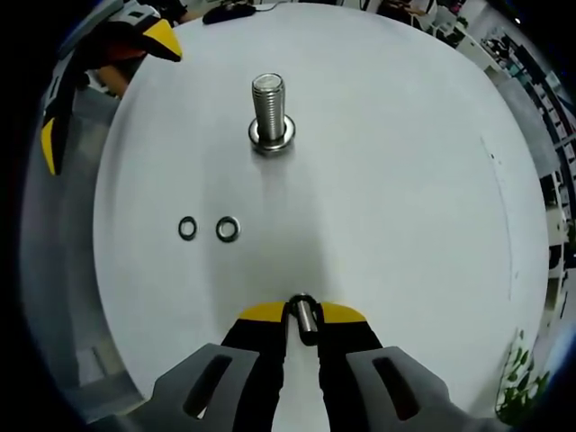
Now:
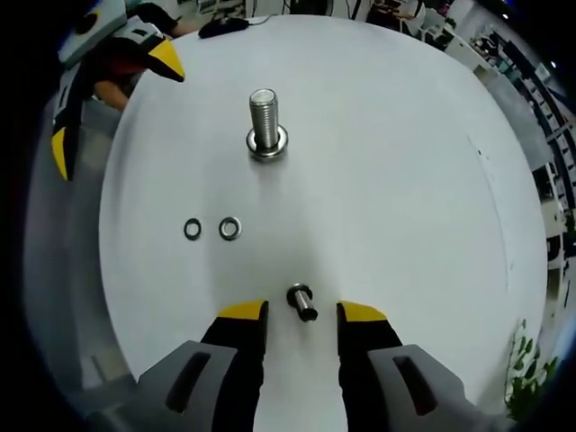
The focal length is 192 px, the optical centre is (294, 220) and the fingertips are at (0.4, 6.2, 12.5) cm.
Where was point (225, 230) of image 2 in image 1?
[222, 231]
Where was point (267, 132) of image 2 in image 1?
[272, 123]
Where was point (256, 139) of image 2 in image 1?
[259, 131]
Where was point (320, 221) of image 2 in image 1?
[329, 223]
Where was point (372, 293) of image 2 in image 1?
[373, 298]
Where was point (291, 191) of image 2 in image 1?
[297, 188]
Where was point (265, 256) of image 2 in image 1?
[266, 260]
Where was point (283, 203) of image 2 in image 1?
[288, 202]
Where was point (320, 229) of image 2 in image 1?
[328, 232]
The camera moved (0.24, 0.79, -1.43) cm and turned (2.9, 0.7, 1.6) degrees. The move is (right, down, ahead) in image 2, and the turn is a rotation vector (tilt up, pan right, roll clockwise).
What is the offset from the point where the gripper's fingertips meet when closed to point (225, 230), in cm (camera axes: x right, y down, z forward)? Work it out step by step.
Same point in image 1: (222, 231)
Lens distortion: small
Without the rotation = (222, 231) rotated by (-2.9, -0.7, -1.6) degrees = (219, 243)
Disparity in y = 243 - 230 = 13 px
Pixels from centre = 243 - 220 = 23 px
Depth = (focal length * move down - pixels from centre * move ahead) / disparity = (192 * 0.79 - 23 * (-1.43)) / 13 = (151.68 - (-32.89)) / 13 = 184.57 / 13 = 14.2 cm
Right of the camera: about -5.4 cm
Down from the camera: about 0.8 cm
From the fingertips = (right, down, depth) - fingertips = (-5.4, 0.8, 14.2) - (0.4, 6.2, 12.5) = (-5.8, -5.4, 1.7) cm
Between the fingers? no
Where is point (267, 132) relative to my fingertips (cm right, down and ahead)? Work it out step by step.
Same point in image 1: (272, 123)
Lens distortion: small
Without the rotation = (272, 123) rotated by (-2.9, -0.7, -1.6) degrees = (268, 135)
Disparity in y = 135 - 132 = 3 px, too small to triangulate
Depth: about 13.1 cm
Right of the camera: about -2.0 cm
Down from the camera: about -6.5 cm
From the fingertips = (right, down, depth) - fingertips = (-2.0, -6.5, 13.1) - (0.4, 6.2, 12.5) = (-2.4, -12.7, 0.6) cm
Between the fingers? no
